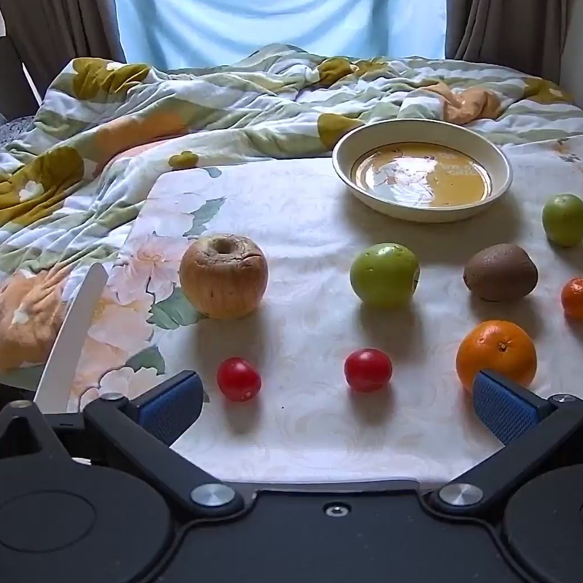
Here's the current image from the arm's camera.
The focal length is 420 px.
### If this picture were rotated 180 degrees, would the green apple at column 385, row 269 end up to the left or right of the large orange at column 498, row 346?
Right.

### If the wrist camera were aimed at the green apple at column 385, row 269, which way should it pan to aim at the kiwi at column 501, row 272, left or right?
Right.

